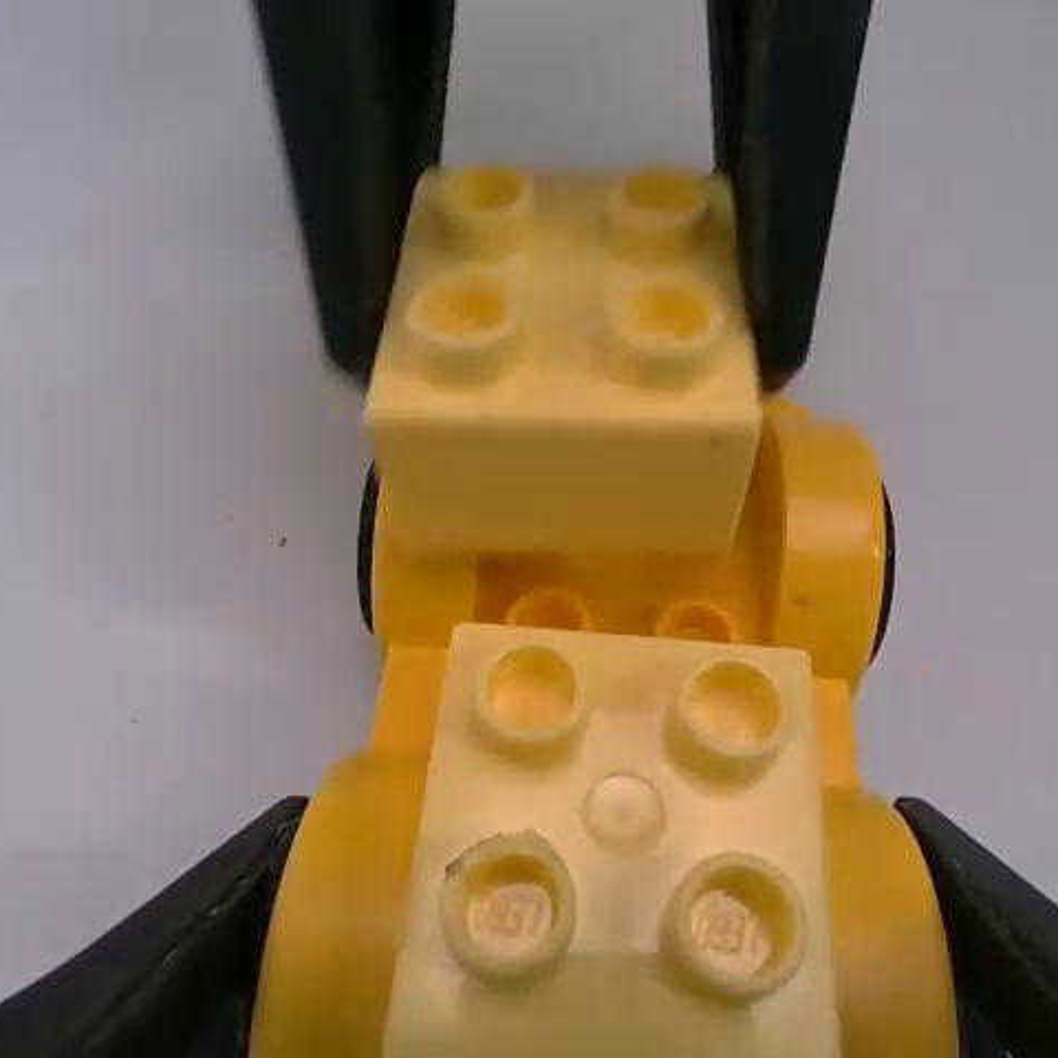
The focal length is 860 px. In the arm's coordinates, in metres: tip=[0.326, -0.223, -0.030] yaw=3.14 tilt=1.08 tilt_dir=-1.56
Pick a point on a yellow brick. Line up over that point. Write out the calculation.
Yellow brick: pixel (624, 761)
Where the gripper would land: (592, 849)
Gap right in the picture ≈ 0.003 m
Gap up in the picture ≈ -0.002 m
Picture right, in the arm's axes = (cos(yaw), sin(yaw)) = (cos(3.14), sin(3.14)) = (-1.000, 0.002)
Picture up, in the arm's axes = (-sin(yaw), cos(yaw)) = (-0.002, -1.000)
Move = gap right · picture right + gap up · picture up = 0.003 · (-1.000, 0.002) + (-0.002) · (-0.002, -1.000) = (-0.003, 0.002) m
Goal = tip + move = (0.326, -0.223) + (-0.003, 0.002) = (0.323, -0.221) m
Distance to move = √((-0.003)² + 0.002²) = 0.004 m
Already lined up (within 0.02 m)? 0.004 < 0.02, so yes
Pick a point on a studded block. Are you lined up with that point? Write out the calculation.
Studded block: pixel (624, 821)
Where the gripper would land: (592, 849)
Gap right in the picture ≈ 0.003 m
Gap up in the picture ≈ -0.007 m, after correcting for the viewing angle (in raw pixels, the point is above the landing spot)
Picture right, in the arm's axes = (cos(yaw), sin(yaw)) = (cos(3.14), sin(3.14)) = (-1.000, 0.002)
Picture up, in the arm's axes = (-sin(yaw), cos(yaw)) = (-0.002, -1.000)
Move = gap right · picture right + gap up · picture up = 0.003 · (-1.000, 0.002) + (-0.007) · (-0.002, -1.000) = (-0.003, 0.007) m
Goal = tip + move = (0.326, -0.223) + (-0.003, 0.007) = (0.323, -0.216) m
Distance to move = √((-0.003)² + 0.007²) = 0.008 m
Lined up (within 0.02 m)? 0.008 < 0.02, so yes
